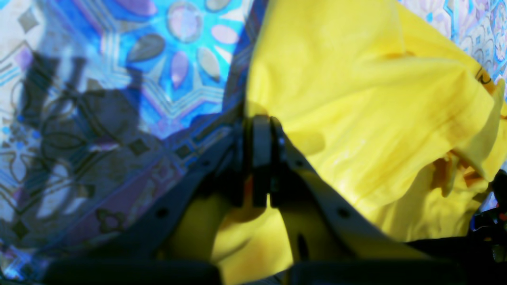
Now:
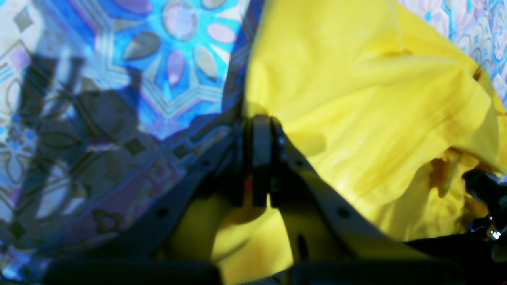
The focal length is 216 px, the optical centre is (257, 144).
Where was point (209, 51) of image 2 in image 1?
[213, 52]
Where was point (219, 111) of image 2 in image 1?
[220, 111]
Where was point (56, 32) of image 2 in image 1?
[61, 33]
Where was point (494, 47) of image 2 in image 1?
[496, 48]
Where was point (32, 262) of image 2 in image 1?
[34, 261]
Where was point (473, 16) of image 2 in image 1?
[475, 17]
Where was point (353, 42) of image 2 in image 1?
[355, 43]
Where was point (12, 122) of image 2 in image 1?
[17, 122]
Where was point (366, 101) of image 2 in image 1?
[367, 102]
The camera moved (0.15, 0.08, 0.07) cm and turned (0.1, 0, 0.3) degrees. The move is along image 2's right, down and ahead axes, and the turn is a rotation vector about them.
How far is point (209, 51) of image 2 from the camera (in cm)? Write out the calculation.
In image 1: (213, 52)
Lens distortion: small
Corrected for the turn = (213, 52) rotated by (-0.1, 0, -0.3) degrees = (213, 53)
Parallax in x = 213 − 209 = 4 px, too small to triangulate
Depth ≈ 11.3 cm
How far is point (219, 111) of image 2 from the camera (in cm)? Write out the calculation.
In image 1: (220, 111)
Lens distortion: small
Corrected for the turn = (220, 111) rotated by (-0.1, 0, -0.3) degrees = (220, 112)
Parallax in x = 220 − 219 = 1 px, too small to triangulate
Depth ≈ 12.6 cm
